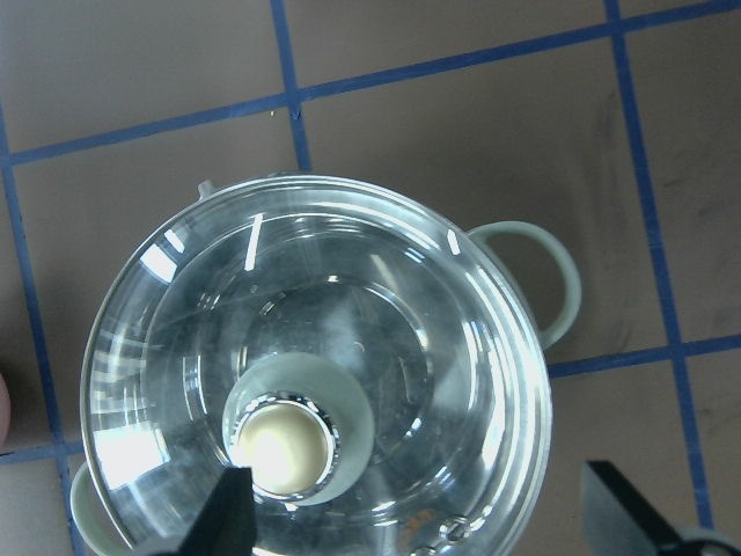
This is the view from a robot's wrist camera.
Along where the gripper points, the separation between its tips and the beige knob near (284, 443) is 2.5 inches.
